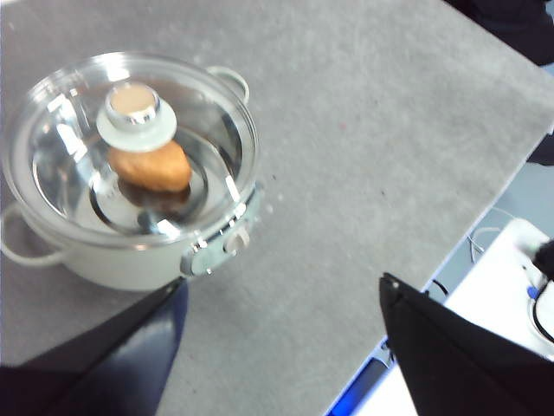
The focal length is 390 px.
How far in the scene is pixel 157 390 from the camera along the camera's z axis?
110 millimetres

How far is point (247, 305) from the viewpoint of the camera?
1.545ft

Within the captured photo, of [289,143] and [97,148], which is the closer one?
[97,148]

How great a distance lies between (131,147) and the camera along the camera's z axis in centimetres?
35.4

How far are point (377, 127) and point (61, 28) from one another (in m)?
0.541

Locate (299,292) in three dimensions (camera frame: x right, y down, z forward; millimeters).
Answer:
(21, 105, 490)

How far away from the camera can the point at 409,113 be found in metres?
0.681

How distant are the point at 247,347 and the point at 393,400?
0.588 ft

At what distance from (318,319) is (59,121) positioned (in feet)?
1.189

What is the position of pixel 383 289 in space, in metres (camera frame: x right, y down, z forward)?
(0.033, 0.026, 0.129)

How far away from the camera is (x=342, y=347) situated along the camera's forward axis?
1.530ft

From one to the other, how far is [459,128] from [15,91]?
2.290ft

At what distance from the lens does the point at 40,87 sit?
402mm

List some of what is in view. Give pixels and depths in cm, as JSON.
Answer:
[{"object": "lid", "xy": [130, 146], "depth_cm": 35.4}, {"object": "potato", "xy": [150, 166], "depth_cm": 41.3}]

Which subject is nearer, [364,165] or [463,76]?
[364,165]

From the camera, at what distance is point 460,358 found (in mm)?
85

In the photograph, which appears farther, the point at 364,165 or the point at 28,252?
the point at 364,165

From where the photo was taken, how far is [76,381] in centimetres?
7.4
